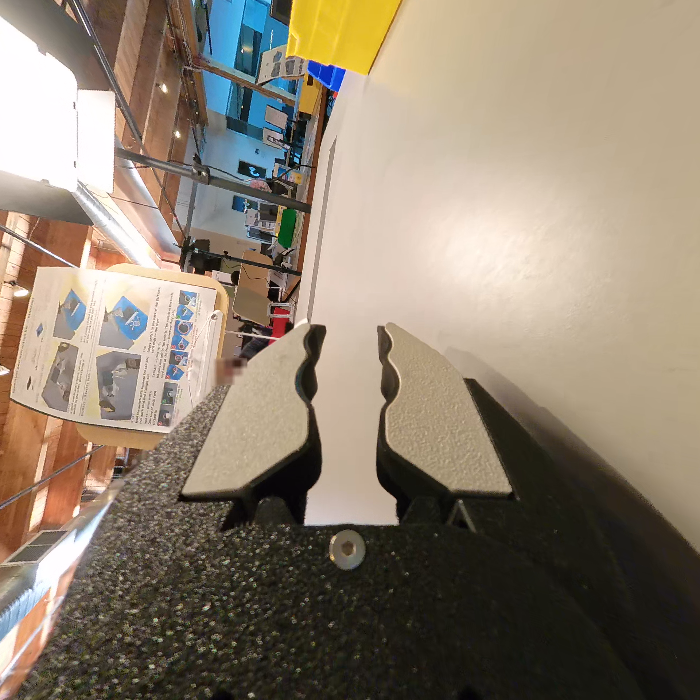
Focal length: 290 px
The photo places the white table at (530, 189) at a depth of 0.118 m.
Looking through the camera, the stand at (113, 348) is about 0.544 m away.
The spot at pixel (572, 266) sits 0.097 m from the camera.
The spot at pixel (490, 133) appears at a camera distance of 0.145 m.
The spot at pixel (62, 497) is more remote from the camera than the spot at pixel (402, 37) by 3.989 m.
